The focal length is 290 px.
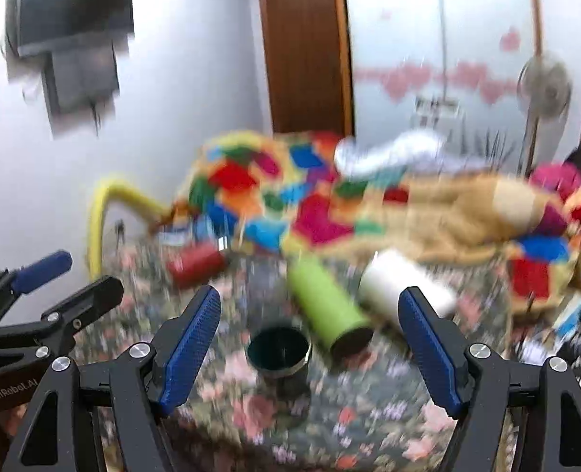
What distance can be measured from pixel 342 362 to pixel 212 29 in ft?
8.032

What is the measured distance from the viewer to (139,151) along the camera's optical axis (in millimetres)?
1508

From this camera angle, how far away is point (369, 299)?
41.0 cm

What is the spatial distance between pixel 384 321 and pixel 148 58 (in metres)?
1.828

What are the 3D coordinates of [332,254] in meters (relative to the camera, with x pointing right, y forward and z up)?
(0.098, 0.682, -0.043)

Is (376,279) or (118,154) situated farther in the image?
(118,154)

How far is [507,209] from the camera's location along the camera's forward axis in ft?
1.945

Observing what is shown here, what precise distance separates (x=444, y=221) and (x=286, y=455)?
0.637 metres

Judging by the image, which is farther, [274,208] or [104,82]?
[104,82]

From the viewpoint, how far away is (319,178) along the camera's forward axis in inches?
39.86

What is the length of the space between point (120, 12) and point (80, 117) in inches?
23.54

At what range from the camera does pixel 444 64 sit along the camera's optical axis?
1.620m

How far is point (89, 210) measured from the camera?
1.227 m

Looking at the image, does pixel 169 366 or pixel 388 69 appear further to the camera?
pixel 388 69

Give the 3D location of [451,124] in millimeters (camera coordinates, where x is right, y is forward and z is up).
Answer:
(998, 1551, 685)

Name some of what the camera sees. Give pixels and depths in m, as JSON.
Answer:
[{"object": "white bottle", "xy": [389, 277], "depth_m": 0.383}, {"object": "red bottle", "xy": [197, 264], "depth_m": 0.528}, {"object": "green bottle", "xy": [328, 307], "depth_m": 0.383}, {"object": "patchwork quilt", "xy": [316, 197], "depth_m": 0.870}]

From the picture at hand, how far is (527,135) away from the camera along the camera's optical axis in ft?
4.599

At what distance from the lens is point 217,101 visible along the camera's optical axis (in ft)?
7.070
